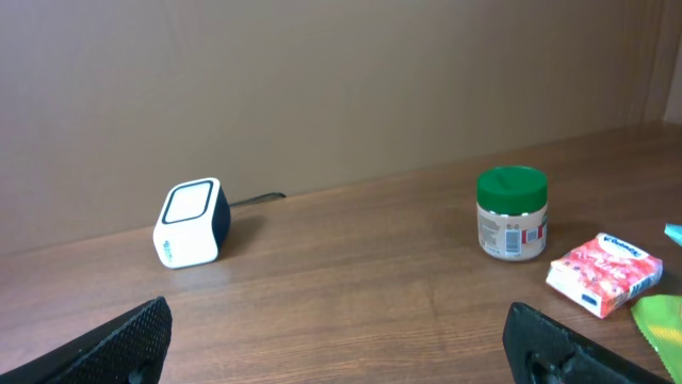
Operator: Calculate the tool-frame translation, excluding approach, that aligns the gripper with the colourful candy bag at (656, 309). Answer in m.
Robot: The gripper should go 0.245 m to the right and 0.121 m down.
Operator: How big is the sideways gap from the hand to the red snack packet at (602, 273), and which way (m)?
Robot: 0.223 m to the right, roughly.
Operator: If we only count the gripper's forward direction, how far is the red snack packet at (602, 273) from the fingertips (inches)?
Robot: Roughly 6.5 in ahead of the tips.
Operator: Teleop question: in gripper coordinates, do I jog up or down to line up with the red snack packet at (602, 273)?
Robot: To aim directly at the red snack packet at (602, 273), the end effector must shift, in its own frame, down.
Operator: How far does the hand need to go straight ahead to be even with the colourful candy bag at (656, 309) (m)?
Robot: Something like 0.132 m.
